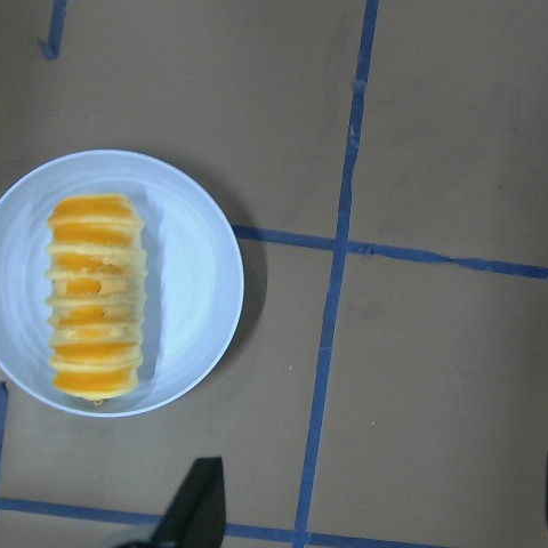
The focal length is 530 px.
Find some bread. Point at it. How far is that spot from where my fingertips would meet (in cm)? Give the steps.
Where the fingertips would meet: pixel (381, 465), depth ≈ 16.0 cm
Bread: pixel (97, 273), depth ≈ 37.6 cm
Ahead = object depth - fingertip depth = 37.6 - 16.0 = 21.6 cm
Right of the fingertips ≈ -18.5 cm
Down from the fingertips ≈ -5.8 cm
Straight-line distance = sqrt(ahead^2 + right^2 + down^2) = sqrt(21.6^2 + (-18.5)^2 + (-5.8)^2) = 29.0 cm
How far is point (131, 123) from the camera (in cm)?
42.2
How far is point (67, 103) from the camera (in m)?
0.418
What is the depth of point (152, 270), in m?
0.423
